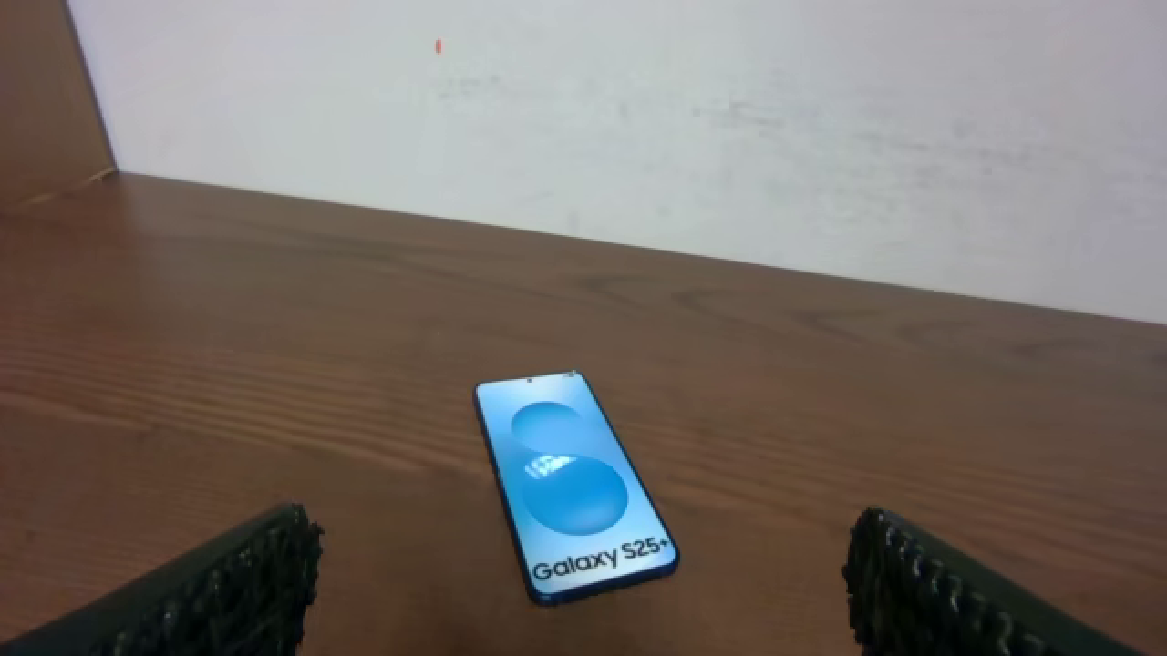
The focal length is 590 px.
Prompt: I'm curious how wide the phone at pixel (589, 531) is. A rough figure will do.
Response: 7 centimeters

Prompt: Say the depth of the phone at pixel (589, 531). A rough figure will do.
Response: 29 centimeters

